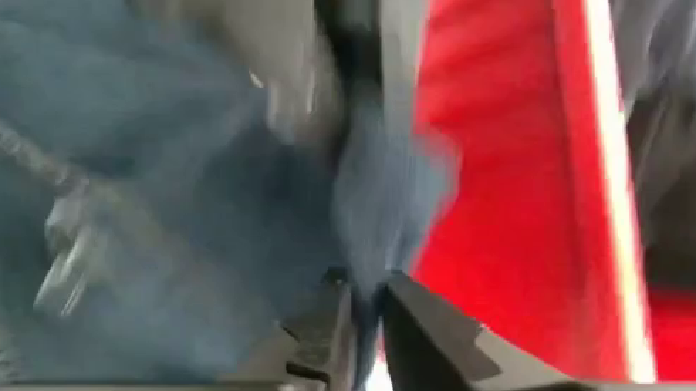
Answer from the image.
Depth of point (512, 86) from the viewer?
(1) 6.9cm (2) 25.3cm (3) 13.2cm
2
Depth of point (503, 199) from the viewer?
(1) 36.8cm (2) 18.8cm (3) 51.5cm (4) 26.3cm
4
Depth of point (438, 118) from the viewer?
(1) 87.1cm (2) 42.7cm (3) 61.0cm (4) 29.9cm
4
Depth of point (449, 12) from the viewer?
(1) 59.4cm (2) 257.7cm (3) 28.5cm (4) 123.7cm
3
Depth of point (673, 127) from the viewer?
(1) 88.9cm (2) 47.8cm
2
